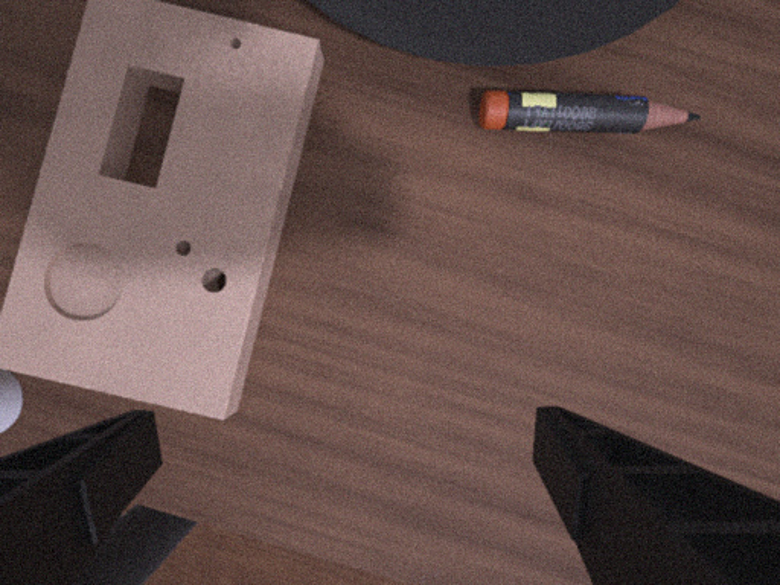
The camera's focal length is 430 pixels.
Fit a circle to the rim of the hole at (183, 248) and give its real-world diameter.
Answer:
0.6 cm
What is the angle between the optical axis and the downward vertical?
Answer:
3°
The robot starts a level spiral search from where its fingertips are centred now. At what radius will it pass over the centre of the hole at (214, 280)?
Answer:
7.0 cm
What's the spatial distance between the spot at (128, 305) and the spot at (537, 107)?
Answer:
18.1 cm
